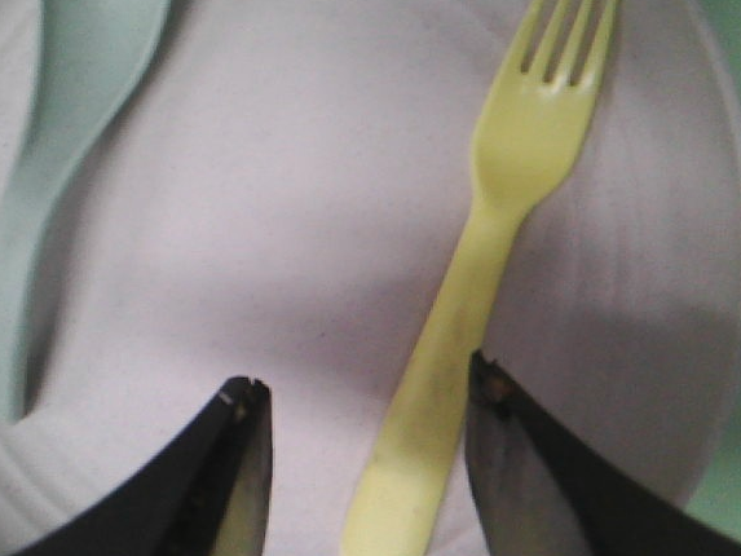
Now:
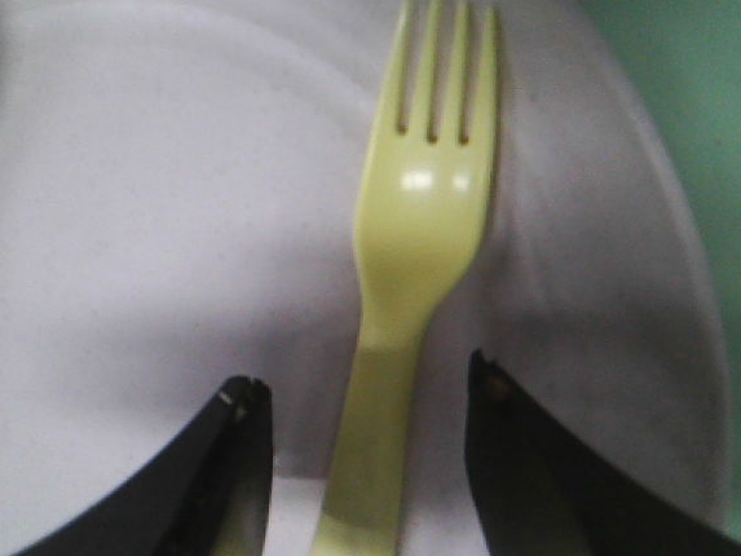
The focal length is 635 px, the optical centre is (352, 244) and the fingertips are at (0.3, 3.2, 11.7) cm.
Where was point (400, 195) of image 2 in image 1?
[513, 120]
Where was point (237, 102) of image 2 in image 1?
[393, 33]
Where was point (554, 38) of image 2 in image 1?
[663, 10]
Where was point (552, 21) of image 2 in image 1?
out of view
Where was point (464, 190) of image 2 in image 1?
[566, 121]
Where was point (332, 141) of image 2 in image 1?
[465, 74]
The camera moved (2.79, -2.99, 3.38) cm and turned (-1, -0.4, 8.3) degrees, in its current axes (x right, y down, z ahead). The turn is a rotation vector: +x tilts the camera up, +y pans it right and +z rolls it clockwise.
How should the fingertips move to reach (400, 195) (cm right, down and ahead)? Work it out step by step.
In image 1: (513, 120)
Lens distortion: small
Without the rotation = (513, 120) rotated by (1, 0.4, -8.3) degrees = (498, 86)
Parallax in y = 86 - 195 = -109 px
Pixels from centre = 86 - 244 = -158 px
Depth = (focal length * move down - pixels from centre * move ahead) / parallax = (635 * (-2.99) - (-158) * 3.38) / (-109) = (-1898.65 - (-534.04)) / (-109) = -1364.61 / (-109) = 12.5 cm
Right of the camera = (x - centre x) * depth / focal length = (400 - 352) * 12.5 / 635 = 0.9 cm
Down from the camera = (y - centre y) * depth / focal length = (195 - 244) * 12.5 / 635 = -1.0 cm
From the fingertips = (right, down, depth) - fingertips = (0.9, -1.0, 12.5) - (0.3, 3.2, 11.7) = (0.6, -4.2, 0.8) cm
Would the fingertips close on that exact spot? no
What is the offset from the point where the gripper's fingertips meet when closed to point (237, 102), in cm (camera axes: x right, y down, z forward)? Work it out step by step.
In image 1: (393, 33)
Lens distortion: small
Without the rotation = (393, 33) rotated by (1, 0.4, -8.3) degrees = (366, 17)
Parallax in x = 366 - 237 = 129 px
Pixels from centre = 366 - 352 = 14 px
Depth = (focal length * move right - pixels from centre * move ahead) / parallax = (635 * 2.79 - 14 * 3.38) / 129 = (1771.65 - 47.32) / 129 = 1724.33 / 129 = 13.4 cm
Right of the camera = (x - centre x) * depth / focal length = (237 - 352) * 13.4 / 635 = -2.4 cm
Down from the camera = (y - centre y) * depth / focal length = (102 - 244) * 13.4 / 635 = -3.0 cm
From the fingertips = (right, down, depth) - fingertips = (-2.4, -3.0, 13.4) - (0.3, 3.2, 11.7) = (-2.7, -6.2, 1.7) cm
Would the fingertips close on that exact spot? no
